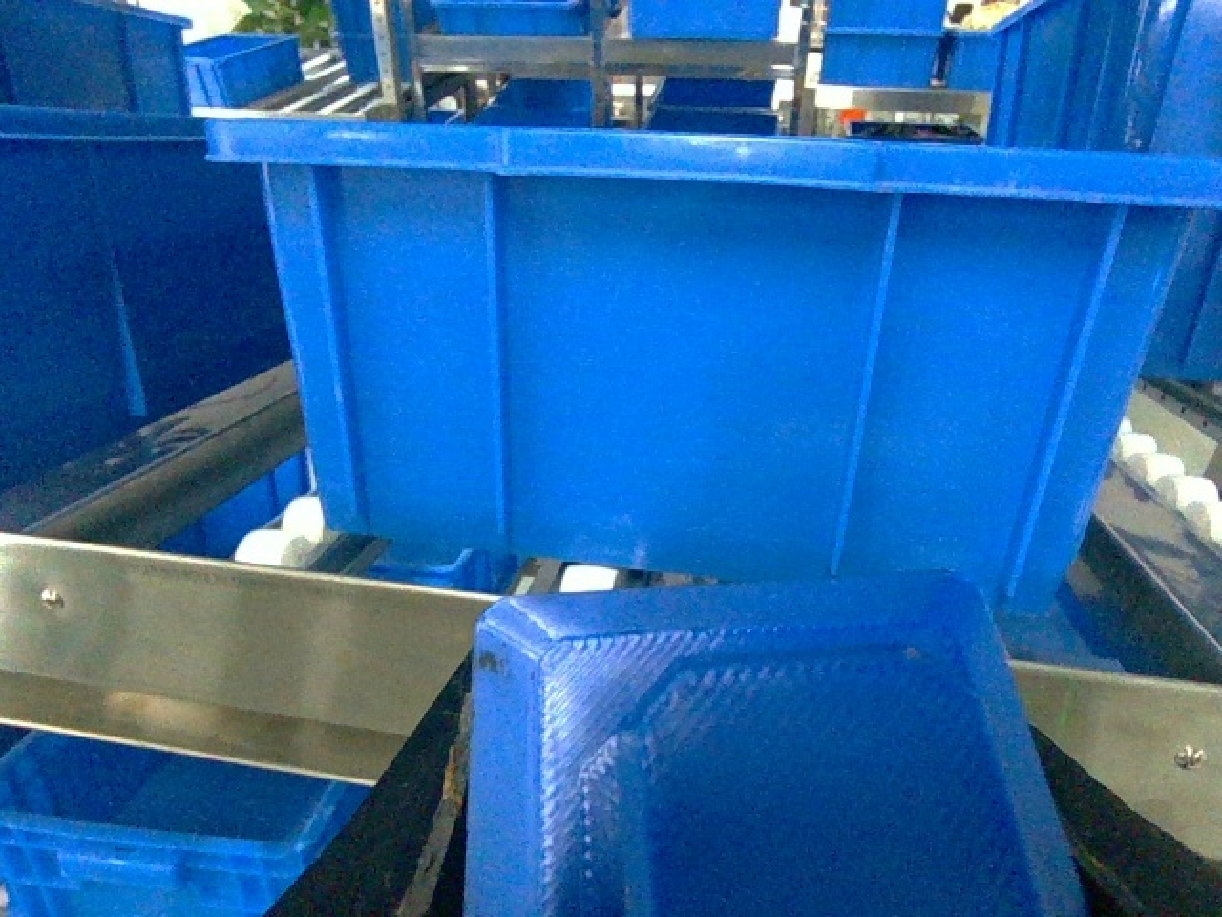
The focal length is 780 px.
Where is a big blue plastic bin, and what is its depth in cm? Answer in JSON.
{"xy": [600, 421], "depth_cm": 29.4}
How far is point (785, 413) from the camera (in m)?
0.279
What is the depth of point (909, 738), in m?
0.064
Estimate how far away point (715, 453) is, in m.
0.291
